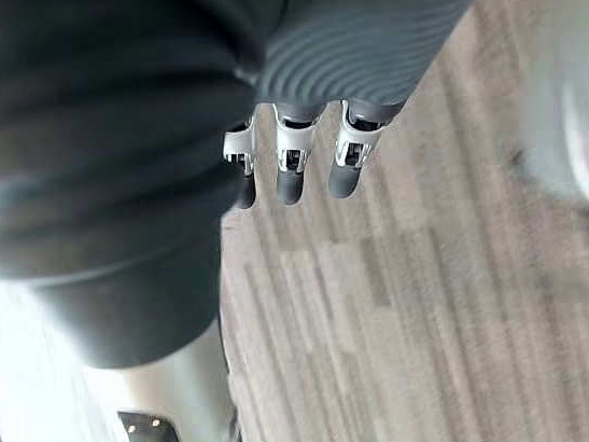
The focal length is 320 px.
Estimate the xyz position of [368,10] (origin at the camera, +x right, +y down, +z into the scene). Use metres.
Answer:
(0.016, -0.046, 0.074)

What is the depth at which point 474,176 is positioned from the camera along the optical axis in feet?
1.76

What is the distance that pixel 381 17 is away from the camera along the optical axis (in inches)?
3.04

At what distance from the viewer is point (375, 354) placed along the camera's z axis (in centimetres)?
69.6

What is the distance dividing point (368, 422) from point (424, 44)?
0.83m

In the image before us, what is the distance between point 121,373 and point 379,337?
0.68 m

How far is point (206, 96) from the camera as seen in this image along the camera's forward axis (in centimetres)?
5.8

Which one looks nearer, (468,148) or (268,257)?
(468,148)

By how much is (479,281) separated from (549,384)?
18.5 cm

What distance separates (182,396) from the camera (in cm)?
7.3

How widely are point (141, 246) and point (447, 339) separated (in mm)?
662

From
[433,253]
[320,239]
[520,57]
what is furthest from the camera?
[320,239]

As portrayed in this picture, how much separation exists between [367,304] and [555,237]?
32.4cm

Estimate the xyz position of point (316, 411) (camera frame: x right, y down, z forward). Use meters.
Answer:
(0.053, 0.478, 0.817)

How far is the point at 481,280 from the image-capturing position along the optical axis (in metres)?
0.56

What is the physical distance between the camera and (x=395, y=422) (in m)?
0.71

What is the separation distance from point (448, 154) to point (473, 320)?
283mm

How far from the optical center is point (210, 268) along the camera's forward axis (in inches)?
2.94

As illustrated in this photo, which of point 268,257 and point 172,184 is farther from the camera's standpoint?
point 268,257

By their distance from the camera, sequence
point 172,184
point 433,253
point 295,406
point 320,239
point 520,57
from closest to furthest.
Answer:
point 172,184 → point 520,57 → point 433,253 → point 320,239 → point 295,406

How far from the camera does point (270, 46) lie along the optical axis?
0.07 meters

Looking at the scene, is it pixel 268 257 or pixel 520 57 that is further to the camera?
pixel 268 257

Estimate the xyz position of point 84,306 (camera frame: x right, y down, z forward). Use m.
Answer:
(-0.041, 0.017, 0.060)
